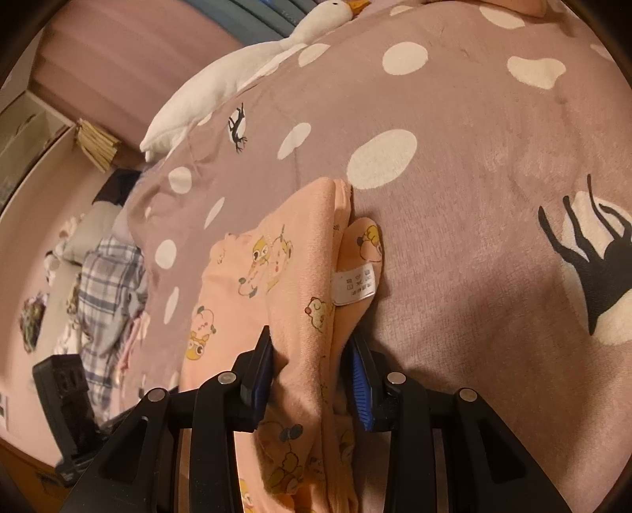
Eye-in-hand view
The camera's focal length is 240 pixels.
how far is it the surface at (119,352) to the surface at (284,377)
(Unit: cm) About 65.8 centimeters.
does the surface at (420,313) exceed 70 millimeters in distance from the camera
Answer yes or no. Yes
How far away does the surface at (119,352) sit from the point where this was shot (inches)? That's 18.2 inches.
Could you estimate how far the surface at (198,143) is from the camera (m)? About 0.458 meters from the camera.
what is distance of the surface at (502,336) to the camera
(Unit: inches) It's roughly 2.8 inches from the lens.
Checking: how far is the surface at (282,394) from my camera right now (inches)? Around 3.3 inches.
